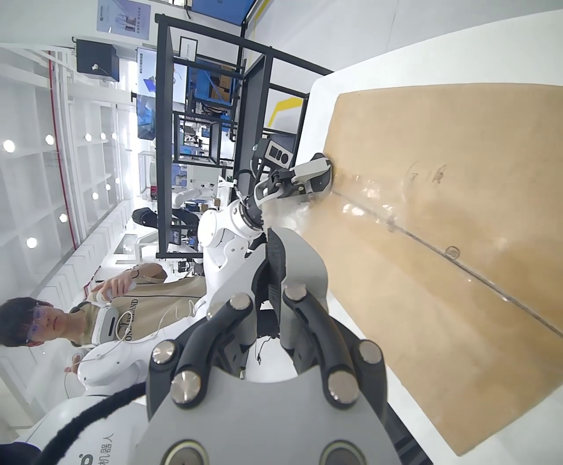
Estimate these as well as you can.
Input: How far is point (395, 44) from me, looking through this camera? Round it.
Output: 94 cm
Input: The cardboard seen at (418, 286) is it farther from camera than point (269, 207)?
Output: No
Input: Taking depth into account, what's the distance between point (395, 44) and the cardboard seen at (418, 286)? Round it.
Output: 133 cm
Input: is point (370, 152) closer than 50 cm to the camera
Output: Yes
